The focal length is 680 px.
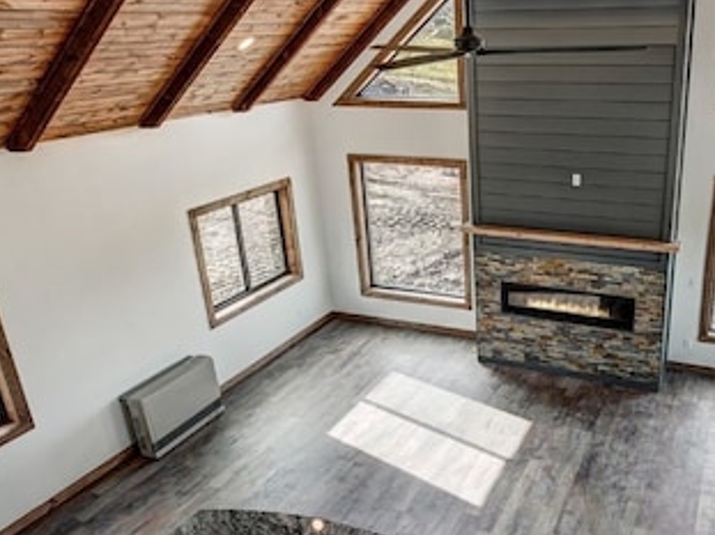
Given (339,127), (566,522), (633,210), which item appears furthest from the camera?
(339,127)

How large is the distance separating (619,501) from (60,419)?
435cm

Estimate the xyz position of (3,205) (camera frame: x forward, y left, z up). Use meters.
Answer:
(5.35, 2.35, 0.42)

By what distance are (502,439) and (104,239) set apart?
3.69m

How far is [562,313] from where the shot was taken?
21.6 ft

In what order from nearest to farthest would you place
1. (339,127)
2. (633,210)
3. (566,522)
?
(566,522) < (633,210) < (339,127)

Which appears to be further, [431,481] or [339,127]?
[339,127]

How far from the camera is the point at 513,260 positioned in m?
6.65

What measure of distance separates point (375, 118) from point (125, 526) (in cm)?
453

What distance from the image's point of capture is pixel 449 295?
7894mm

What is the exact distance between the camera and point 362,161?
7.84m

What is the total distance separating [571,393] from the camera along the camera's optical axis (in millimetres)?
6421

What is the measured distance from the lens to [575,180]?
19.8 ft

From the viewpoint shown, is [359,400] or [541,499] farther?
[359,400]

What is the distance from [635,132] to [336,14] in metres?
2.97

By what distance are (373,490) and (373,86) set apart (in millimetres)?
4311

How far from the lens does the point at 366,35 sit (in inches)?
285

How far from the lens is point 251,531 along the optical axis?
3751mm

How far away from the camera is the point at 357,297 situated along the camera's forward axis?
849 cm

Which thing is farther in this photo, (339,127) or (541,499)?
(339,127)

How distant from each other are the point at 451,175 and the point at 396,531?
3898 mm

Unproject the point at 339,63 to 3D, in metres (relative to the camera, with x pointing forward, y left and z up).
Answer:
(7.50, 0.13, 2.19)

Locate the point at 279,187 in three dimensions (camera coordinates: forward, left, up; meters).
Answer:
(7.69, 0.76, 0.86)
